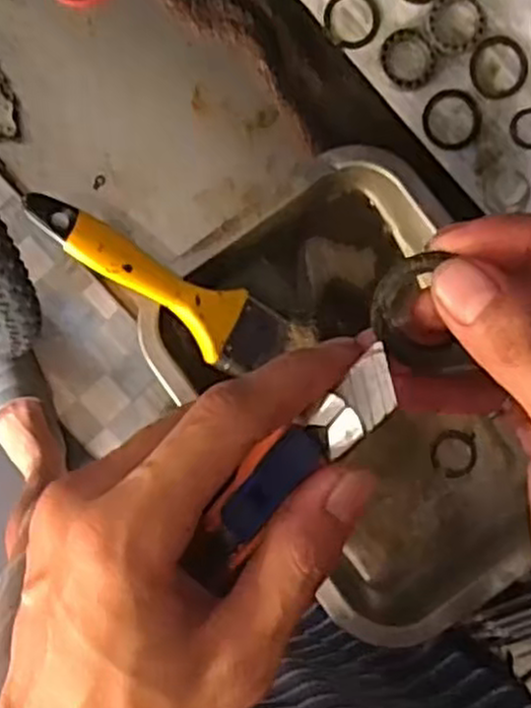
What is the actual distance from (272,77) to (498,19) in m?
0.14

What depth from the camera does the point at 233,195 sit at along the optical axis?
1.596ft

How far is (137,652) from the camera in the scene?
199 mm

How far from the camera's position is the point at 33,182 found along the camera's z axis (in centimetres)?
47.0

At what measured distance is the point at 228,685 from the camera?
208 millimetres

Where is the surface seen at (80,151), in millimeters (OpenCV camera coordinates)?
(-114, -124, 476)

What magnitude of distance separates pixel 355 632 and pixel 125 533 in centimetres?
25.9

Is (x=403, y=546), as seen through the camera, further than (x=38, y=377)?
No

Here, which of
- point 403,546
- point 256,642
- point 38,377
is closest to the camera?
point 256,642

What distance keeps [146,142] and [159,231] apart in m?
0.06

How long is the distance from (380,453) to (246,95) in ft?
0.77

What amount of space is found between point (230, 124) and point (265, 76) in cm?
3.5

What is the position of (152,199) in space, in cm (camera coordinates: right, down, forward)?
(-7.1, -9.6, 48.1)

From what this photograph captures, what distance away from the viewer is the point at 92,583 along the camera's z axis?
0.655 feet

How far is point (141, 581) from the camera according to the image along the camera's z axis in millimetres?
199

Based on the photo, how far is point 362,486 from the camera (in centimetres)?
22.3

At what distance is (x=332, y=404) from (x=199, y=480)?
50 millimetres

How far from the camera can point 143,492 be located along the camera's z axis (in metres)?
0.20

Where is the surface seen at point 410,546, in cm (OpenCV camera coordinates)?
(8.8, 11.7, 46.1)

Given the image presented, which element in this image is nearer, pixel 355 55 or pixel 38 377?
pixel 355 55

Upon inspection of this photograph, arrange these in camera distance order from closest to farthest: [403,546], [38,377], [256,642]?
1. [256,642]
2. [403,546]
3. [38,377]

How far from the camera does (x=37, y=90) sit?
47.6cm
